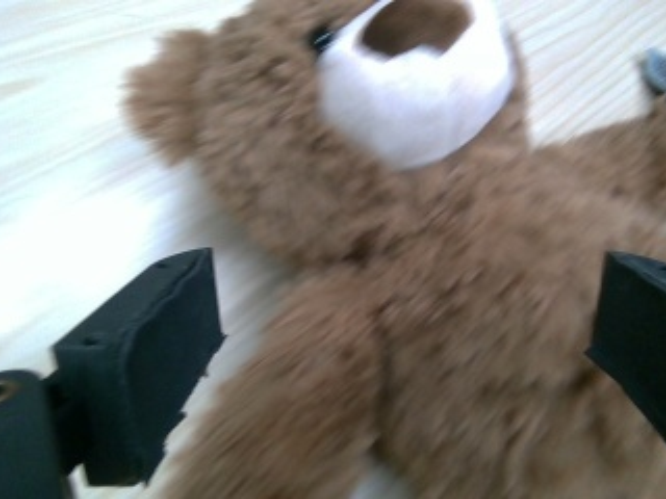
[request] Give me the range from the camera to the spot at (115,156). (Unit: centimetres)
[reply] 22.9
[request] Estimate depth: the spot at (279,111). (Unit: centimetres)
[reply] 15.3
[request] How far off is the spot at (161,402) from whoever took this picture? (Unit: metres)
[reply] 0.075
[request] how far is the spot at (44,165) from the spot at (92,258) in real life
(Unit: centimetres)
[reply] 5.4
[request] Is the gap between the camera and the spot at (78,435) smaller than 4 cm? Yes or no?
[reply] no
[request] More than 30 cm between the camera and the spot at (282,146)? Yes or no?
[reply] no
